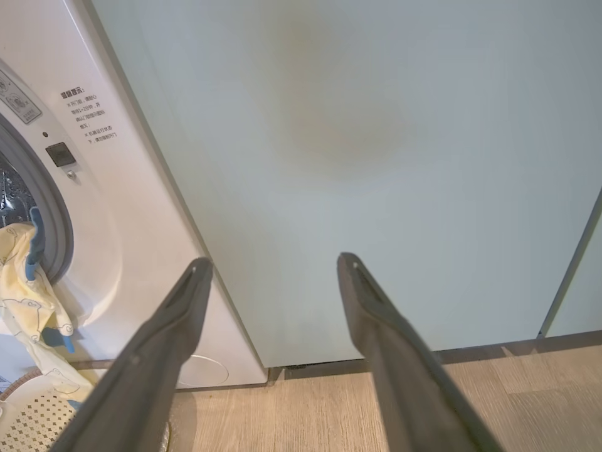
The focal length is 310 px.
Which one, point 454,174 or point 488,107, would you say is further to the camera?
point 454,174

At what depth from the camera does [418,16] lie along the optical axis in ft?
0.73

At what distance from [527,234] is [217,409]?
1.828ft

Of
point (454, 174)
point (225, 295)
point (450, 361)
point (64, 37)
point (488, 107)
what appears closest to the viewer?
point (64, 37)

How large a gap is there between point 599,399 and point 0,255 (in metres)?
0.91

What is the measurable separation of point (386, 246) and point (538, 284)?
222mm

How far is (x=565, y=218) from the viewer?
34.4 centimetres

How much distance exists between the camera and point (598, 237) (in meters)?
0.36

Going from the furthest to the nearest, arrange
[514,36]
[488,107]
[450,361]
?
[450,361]
[488,107]
[514,36]

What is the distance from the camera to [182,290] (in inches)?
3.36

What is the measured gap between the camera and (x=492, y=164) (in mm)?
299

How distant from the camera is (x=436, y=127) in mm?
273

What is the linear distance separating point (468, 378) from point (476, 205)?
1.192 ft

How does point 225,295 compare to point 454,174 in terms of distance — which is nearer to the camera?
point 454,174

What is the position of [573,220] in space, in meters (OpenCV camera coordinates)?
(0.298, -0.006, 0.346)

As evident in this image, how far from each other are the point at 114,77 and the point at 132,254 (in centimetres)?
19.7

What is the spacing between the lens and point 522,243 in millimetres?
361

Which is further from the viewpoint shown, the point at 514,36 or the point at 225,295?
the point at 225,295

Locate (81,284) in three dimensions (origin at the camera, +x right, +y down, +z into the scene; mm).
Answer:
(-307, 82, 401)

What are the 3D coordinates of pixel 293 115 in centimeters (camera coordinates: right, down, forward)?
(-0.7, -9.3, 25.9)

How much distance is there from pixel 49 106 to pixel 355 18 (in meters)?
0.26

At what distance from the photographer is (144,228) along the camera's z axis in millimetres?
322

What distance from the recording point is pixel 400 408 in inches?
2.62
